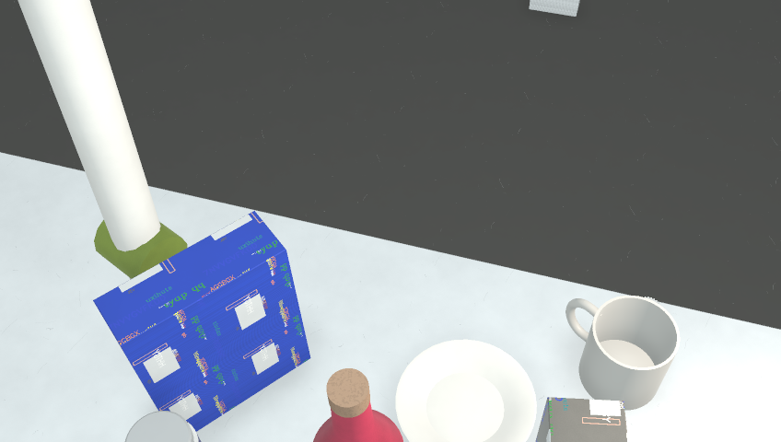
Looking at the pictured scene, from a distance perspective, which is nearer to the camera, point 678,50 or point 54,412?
point 54,412

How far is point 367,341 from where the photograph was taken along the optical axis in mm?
942

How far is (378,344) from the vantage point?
0.939 metres

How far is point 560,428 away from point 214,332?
34.9 cm

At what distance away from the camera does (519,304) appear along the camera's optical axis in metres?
0.965

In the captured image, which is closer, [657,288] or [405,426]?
[405,426]

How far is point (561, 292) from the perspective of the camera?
974 millimetres

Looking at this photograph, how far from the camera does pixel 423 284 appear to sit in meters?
0.986

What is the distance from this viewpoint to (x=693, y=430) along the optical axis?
2.839 feet

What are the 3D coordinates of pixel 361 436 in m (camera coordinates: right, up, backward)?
(-0.021, -0.160, -0.612)

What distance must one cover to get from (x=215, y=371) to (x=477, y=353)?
284 millimetres

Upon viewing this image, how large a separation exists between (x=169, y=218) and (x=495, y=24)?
62.48 inches

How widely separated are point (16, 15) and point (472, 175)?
59.18 inches

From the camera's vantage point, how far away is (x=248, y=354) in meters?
0.842

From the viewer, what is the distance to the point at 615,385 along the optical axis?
844mm

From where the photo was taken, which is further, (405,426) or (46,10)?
(405,426)

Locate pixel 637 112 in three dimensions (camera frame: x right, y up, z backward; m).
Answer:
(0.652, 0.286, -2.181)
